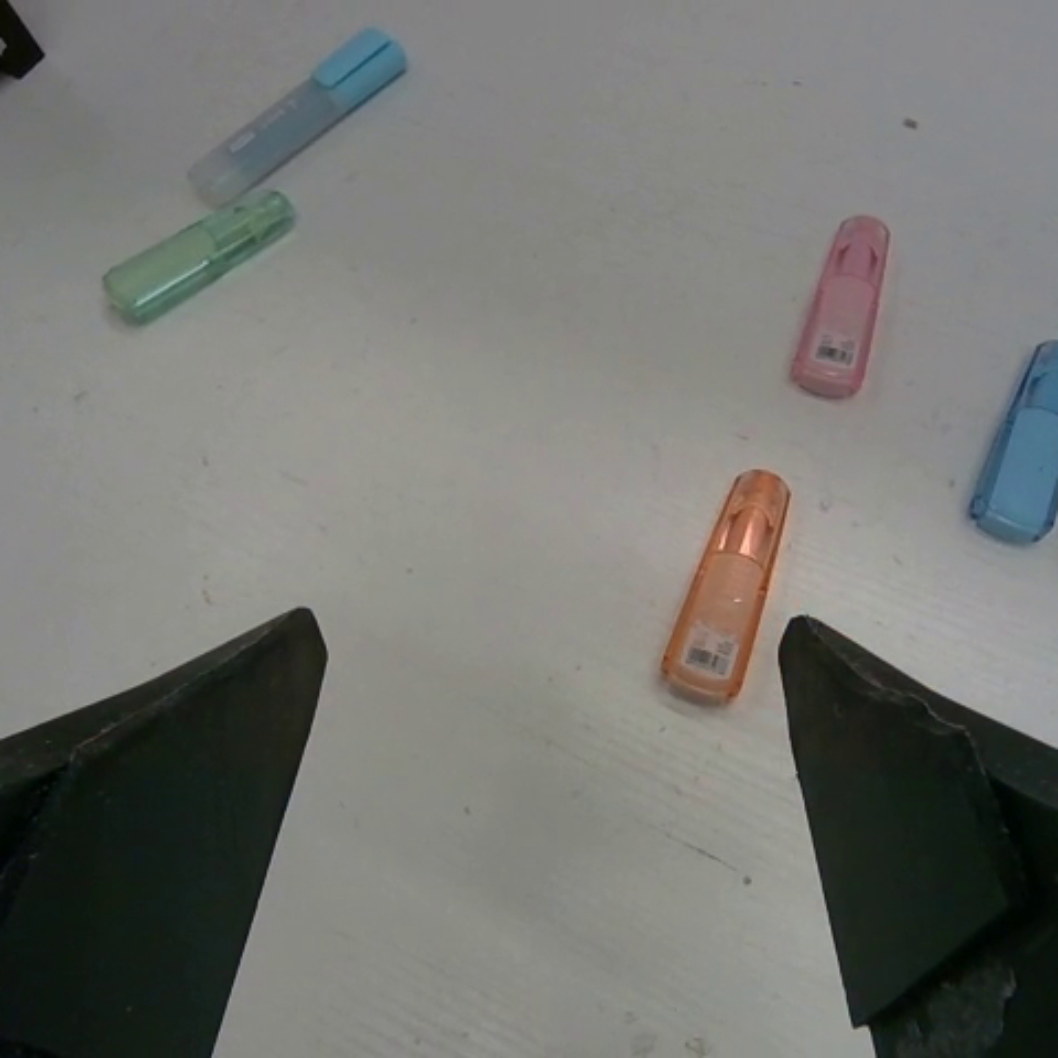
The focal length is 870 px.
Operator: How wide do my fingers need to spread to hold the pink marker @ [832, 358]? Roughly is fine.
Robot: 0.02 metres
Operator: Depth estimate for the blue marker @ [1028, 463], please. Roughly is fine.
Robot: 0.30 metres
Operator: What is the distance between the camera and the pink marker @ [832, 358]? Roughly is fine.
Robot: 0.32 metres
